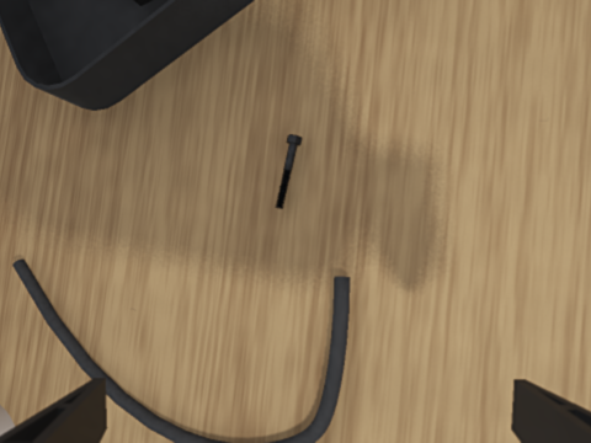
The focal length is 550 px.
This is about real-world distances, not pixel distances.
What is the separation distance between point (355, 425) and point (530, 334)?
7.7 centimetres

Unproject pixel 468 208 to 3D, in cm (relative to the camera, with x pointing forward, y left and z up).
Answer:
(22.0, -6.8, 0.5)

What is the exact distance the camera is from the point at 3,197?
0.30 meters

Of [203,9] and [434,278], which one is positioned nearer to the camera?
[434,278]

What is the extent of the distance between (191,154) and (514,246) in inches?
5.88

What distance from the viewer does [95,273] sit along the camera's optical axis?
27.4cm

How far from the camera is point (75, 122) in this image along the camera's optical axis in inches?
11.38

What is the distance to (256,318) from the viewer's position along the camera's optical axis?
244 mm

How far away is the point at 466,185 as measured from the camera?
22.1cm

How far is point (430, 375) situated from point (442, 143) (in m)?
0.09

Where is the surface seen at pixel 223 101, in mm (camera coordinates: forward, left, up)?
(261, 35, 58)

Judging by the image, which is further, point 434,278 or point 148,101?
point 148,101

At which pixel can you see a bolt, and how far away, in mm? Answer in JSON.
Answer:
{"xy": [287, 167], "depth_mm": 241}

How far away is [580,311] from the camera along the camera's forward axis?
20.4 centimetres

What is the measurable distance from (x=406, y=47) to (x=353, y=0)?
3.4cm

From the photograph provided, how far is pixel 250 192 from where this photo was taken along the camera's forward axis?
0.824 feet

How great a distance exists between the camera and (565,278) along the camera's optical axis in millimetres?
206

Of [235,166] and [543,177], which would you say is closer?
[543,177]
